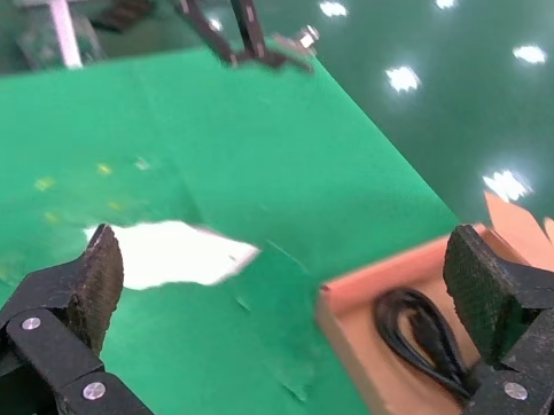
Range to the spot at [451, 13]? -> 2394 mm
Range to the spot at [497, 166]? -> 1666 mm
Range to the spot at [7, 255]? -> 470 mm
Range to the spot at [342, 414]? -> 389 mm
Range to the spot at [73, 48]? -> 1749 mm
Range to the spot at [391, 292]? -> 458 mm
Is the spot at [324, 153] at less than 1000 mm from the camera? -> Yes
